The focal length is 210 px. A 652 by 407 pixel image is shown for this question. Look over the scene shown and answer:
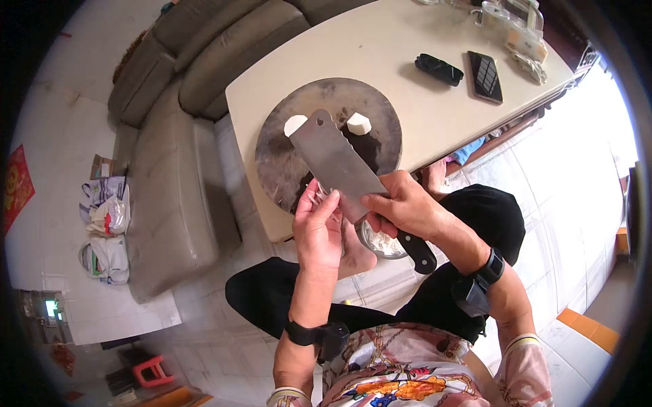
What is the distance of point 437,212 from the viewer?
0.210 m

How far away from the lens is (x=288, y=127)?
382mm

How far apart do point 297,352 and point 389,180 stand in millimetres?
287

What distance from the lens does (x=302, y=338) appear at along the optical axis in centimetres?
26.5

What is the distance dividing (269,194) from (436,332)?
43.6cm

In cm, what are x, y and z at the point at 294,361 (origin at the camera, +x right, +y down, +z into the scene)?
(-5.0, 24.9, 26.0)

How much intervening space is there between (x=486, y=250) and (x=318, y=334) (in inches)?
10.26

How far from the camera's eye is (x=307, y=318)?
0.268 metres

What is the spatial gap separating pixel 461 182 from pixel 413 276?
17.48 inches

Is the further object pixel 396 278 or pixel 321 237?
pixel 396 278

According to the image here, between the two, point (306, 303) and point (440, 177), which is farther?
point (440, 177)

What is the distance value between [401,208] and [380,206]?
0.096 feet

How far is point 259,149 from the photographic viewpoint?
0.449 metres

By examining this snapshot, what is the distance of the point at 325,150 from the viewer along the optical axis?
0.955ft

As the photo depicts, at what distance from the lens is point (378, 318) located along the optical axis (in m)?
0.436

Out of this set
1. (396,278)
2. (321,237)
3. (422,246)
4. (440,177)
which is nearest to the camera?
(422,246)

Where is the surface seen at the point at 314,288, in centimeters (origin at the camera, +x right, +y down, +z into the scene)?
(-1.6, 11.3, 26.4)

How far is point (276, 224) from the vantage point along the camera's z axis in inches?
18.72

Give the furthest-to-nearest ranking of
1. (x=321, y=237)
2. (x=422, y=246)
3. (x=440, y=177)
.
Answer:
(x=440, y=177) → (x=321, y=237) → (x=422, y=246)

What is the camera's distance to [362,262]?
639 millimetres

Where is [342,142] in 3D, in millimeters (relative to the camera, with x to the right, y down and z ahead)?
(23, -82, 273)

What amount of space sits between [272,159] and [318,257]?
258mm
